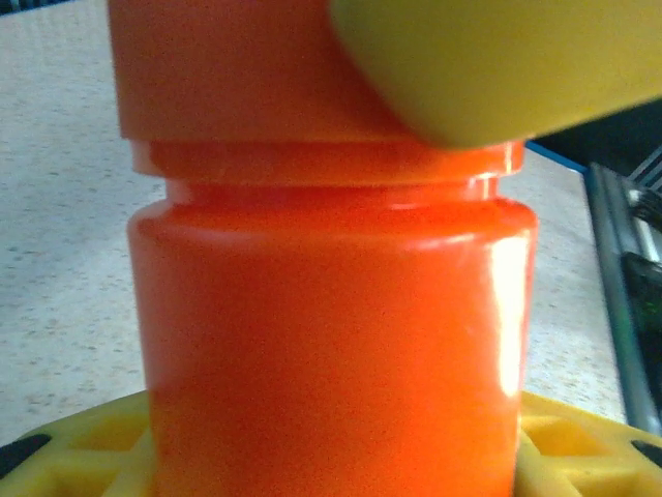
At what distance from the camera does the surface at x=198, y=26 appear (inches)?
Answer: 1.6
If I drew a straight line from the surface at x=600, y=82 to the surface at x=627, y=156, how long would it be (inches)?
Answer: 27.6
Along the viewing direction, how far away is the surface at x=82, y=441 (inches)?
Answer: 2.5
